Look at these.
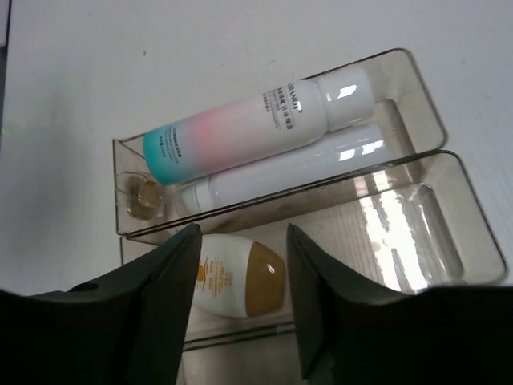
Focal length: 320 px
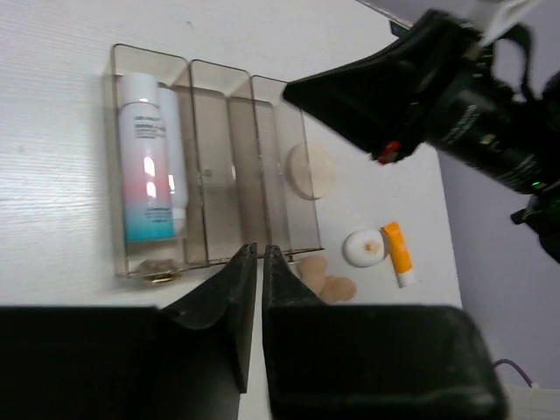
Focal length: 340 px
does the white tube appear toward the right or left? left
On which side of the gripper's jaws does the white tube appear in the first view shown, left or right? right
